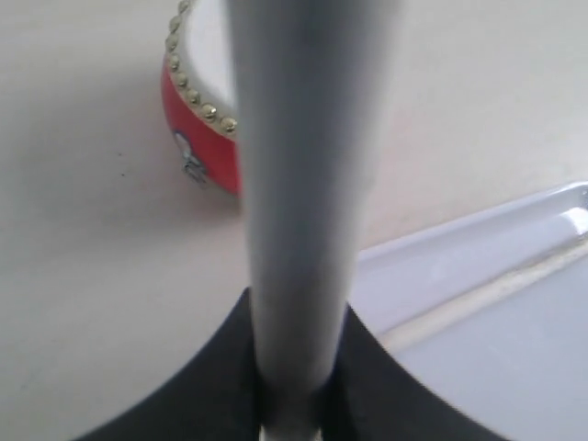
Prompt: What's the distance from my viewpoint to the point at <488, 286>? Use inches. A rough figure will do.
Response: 13

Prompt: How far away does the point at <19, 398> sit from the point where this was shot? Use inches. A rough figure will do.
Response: 11

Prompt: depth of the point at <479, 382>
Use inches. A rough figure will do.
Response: 12

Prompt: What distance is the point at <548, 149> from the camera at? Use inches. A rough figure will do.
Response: 15

